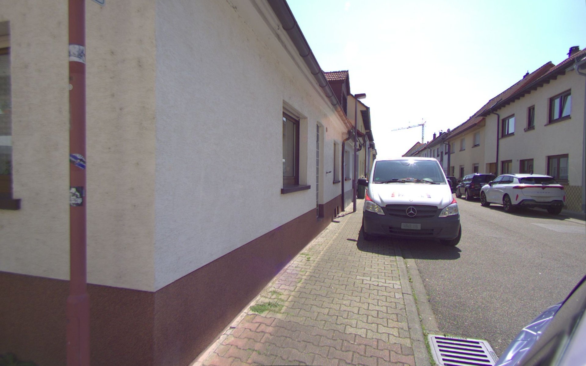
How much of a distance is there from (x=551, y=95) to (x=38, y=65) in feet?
67.2

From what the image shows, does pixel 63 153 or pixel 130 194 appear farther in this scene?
pixel 63 153

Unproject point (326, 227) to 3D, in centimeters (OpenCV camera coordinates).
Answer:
(99, 122, 794)

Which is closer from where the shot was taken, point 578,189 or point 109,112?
point 109,112

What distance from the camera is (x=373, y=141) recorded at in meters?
42.3

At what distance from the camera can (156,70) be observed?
6.50ft

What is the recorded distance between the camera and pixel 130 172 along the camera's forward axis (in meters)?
2.05

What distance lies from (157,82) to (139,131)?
335 millimetres

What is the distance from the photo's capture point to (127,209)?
6.68 ft

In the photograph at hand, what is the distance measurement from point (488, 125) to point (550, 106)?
935 cm

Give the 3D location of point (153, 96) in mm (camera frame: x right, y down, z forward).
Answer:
(-888, -526, 1984)

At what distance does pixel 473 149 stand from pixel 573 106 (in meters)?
15.3

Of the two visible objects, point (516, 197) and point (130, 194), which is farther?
point (516, 197)

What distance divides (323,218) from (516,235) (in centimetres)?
451

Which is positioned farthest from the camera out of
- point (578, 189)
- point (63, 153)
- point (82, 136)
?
point (578, 189)

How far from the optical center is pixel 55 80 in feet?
7.20

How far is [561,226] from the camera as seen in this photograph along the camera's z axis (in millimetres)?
8749

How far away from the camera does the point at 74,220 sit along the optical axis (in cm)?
217

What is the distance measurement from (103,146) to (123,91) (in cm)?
40

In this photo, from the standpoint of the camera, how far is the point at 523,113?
18.4 meters

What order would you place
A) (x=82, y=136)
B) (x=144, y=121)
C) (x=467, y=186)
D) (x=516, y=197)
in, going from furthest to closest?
1. (x=467, y=186)
2. (x=516, y=197)
3. (x=144, y=121)
4. (x=82, y=136)

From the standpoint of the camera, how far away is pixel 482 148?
25751 millimetres

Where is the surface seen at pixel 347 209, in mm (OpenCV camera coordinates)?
(2363, 1180, 12326)
